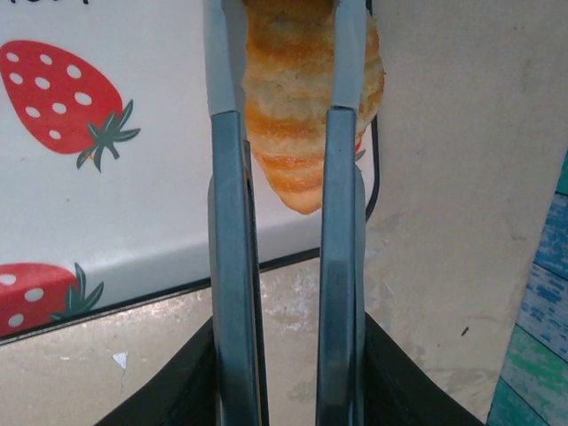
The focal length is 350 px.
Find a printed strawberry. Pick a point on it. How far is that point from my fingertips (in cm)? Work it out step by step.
Where the fingertips would meet: pixel (289, 329), depth ≈ 9.6 cm
Printed strawberry: pixel (64, 101), depth ≈ 16.8 cm
Ahead = object depth − fingertip depth = 16.8 − 9.6 = 7.2 cm
Right of the fingertips ≈ -10.9 cm
Down from the fingertips ≈ -8.6 cm
Straight-line distance = √(ahead² + right² + down²) = √(7.2² + (-10.9)² + (-8.6)²) = 15.6 cm
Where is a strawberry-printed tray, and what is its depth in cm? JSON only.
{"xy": [105, 128], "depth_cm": 17.7}
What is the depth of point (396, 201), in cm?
24.4
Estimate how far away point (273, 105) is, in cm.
13.4
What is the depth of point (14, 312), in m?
0.19
